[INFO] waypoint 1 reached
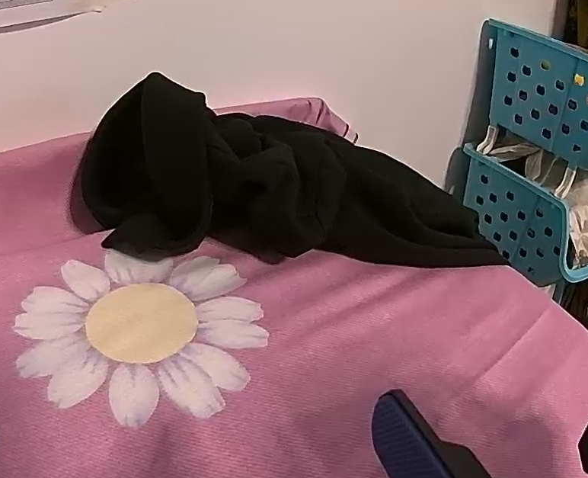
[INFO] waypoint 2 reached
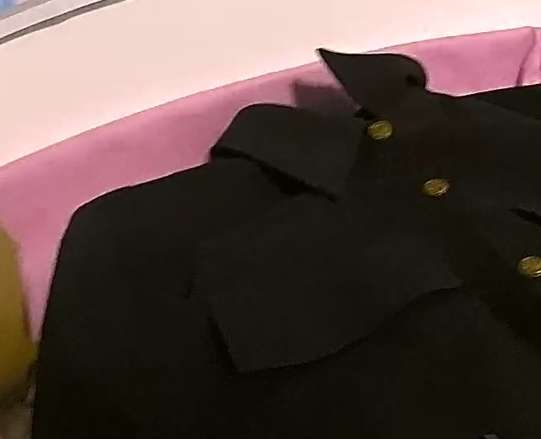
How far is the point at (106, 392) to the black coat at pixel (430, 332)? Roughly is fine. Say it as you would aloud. one hundred thirty-five millimetres
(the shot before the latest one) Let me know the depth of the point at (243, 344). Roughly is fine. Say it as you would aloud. two hundred sixty-nine millimetres
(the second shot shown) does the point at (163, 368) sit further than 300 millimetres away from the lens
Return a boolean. false
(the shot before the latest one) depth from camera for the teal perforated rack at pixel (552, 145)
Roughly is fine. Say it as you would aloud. six hundred twenty-three millimetres
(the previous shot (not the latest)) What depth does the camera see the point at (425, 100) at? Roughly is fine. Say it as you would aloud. six hundred thirty-one millimetres
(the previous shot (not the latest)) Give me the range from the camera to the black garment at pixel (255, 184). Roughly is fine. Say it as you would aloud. two hundred ninety-three millimetres
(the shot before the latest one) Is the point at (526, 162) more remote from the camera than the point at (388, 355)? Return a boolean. true
